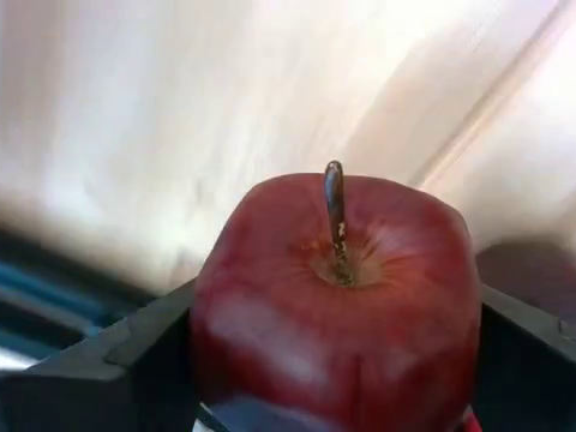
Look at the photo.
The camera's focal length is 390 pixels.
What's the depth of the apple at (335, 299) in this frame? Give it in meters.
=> 0.08 m
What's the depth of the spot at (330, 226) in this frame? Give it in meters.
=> 0.09 m
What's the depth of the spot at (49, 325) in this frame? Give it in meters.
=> 0.21 m
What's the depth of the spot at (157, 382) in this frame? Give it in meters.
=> 0.07 m
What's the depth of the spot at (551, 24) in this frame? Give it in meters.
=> 0.13 m
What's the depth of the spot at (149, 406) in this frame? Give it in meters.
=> 0.07 m
